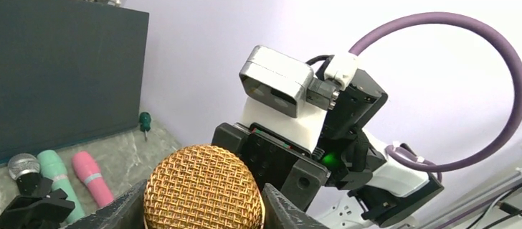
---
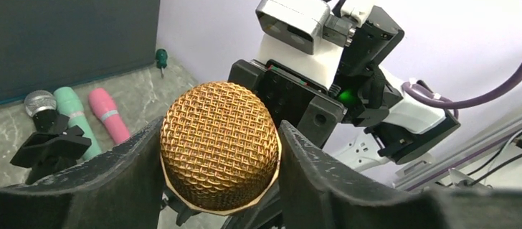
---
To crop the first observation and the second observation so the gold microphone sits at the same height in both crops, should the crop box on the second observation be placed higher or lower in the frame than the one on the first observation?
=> higher
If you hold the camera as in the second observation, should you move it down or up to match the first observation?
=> up
